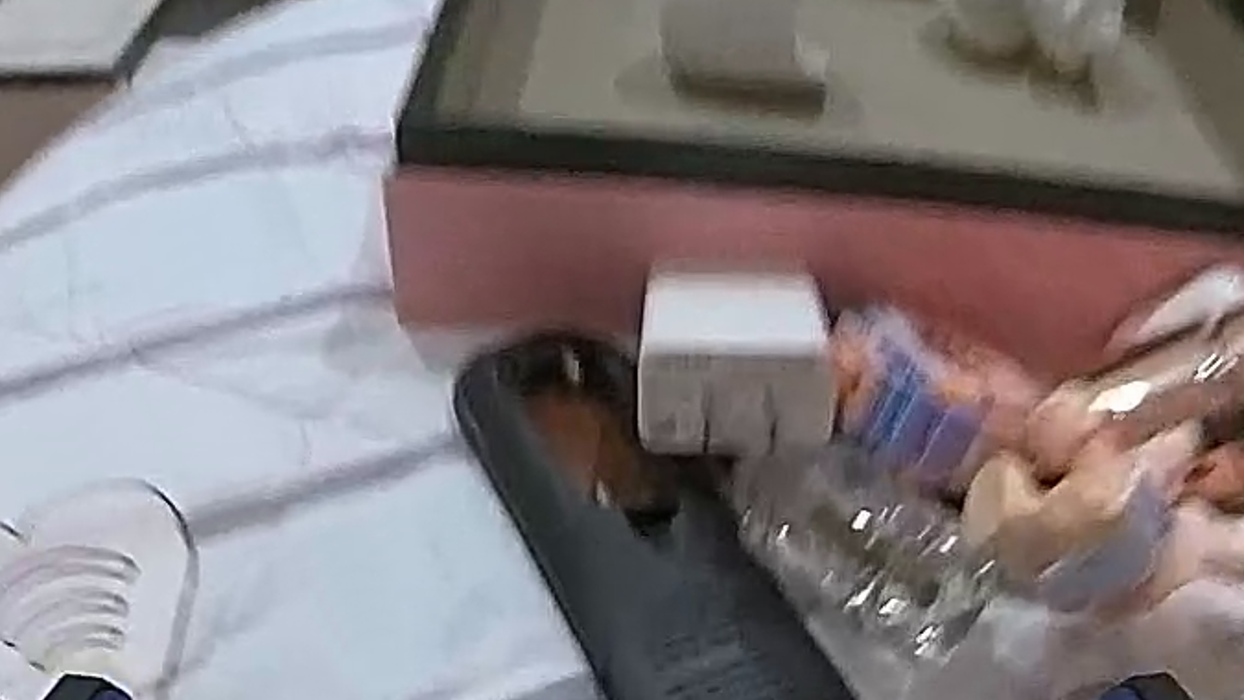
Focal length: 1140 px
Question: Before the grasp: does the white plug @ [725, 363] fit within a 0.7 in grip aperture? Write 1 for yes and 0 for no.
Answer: 0

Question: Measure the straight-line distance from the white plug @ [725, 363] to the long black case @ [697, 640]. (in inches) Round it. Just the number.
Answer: 2

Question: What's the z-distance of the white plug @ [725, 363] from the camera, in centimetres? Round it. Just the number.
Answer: 22

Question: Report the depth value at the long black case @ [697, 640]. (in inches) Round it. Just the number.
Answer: 8

